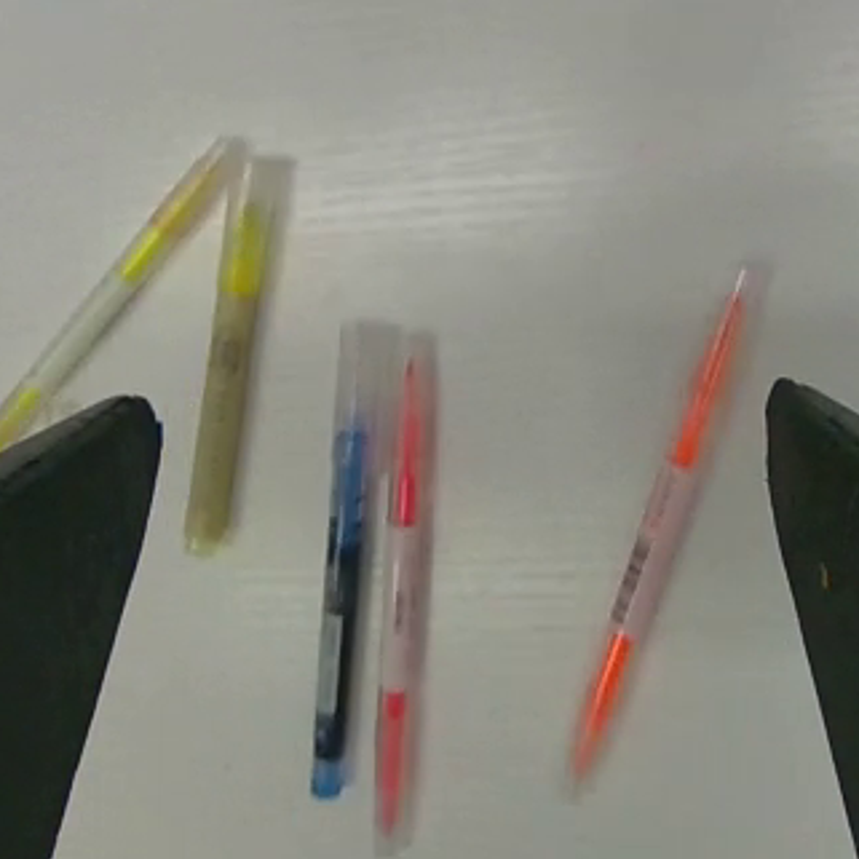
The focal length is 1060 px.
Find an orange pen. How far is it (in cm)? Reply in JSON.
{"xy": [678, 483], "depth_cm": 27.1}
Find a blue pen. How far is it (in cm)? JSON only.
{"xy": [367, 343], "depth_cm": 29.5}
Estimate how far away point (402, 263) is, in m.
0.290
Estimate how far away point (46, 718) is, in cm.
11.3
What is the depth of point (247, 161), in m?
0.302
